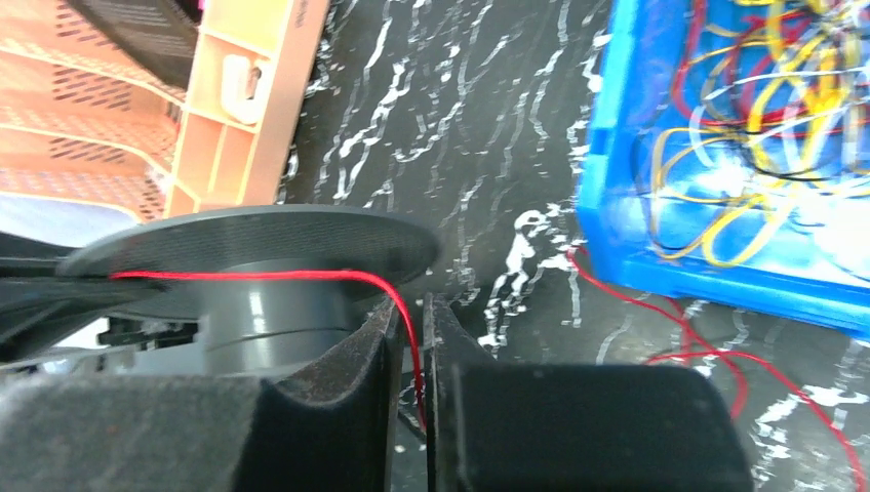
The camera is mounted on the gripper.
| sideways alignment to the blue bin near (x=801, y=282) (centimeters; count left as positive) | -19.3 |
